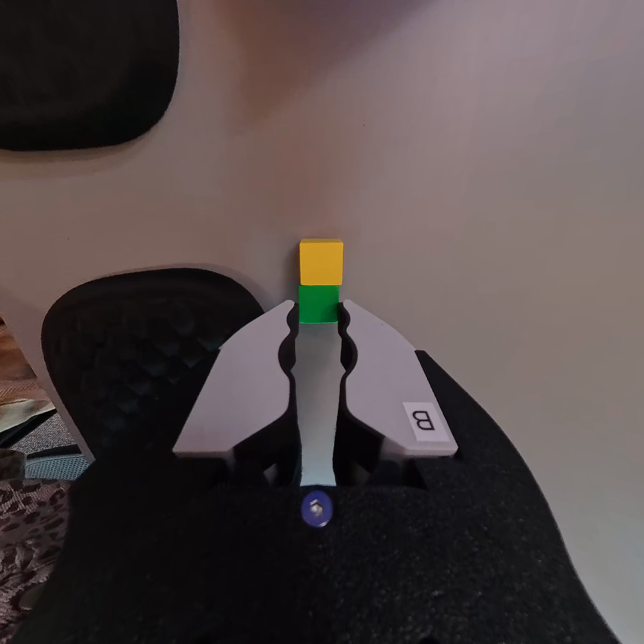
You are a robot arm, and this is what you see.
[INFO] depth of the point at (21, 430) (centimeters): 35.1
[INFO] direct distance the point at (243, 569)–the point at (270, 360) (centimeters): 5.4
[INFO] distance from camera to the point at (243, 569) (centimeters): 4.3
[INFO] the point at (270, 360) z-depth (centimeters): 9.0
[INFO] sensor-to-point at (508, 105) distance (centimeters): 12.3
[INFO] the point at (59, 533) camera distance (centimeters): 20.3
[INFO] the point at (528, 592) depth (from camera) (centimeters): 4.1
